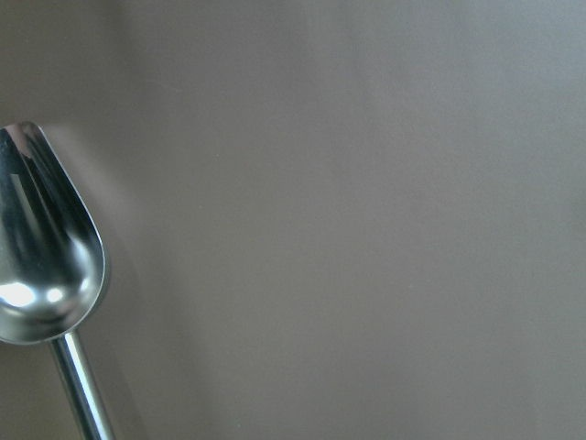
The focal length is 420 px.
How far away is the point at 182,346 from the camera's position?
32.4 cm

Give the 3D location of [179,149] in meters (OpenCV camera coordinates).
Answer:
(-0.082, -0.049, 0.302)

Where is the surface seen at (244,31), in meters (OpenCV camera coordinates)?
(-0.034, -0.130, 0.294)

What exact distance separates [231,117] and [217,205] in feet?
0.210

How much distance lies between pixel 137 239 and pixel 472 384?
0.952 feet

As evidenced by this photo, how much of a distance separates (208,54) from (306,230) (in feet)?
0.469

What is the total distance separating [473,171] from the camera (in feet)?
1.053

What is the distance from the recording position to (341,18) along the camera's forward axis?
0.975 feet

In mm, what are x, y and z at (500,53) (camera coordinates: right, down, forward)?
(151, -121, 309)

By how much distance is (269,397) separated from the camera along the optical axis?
0.335 metres

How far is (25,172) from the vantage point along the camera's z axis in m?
0.280

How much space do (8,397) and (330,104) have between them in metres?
0.325

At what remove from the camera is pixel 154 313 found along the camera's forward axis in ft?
1.045

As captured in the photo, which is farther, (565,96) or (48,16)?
(565,96)

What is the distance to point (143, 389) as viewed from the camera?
1.071 ft

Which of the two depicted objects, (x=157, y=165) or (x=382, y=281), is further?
(x=382, y=281)

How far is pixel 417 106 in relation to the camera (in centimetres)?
31.0

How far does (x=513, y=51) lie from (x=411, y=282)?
7.35 inches

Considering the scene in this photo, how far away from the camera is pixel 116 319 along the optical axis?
0.317 metres

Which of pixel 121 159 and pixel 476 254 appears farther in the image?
pixel 476 254

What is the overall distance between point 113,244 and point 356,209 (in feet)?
0.595
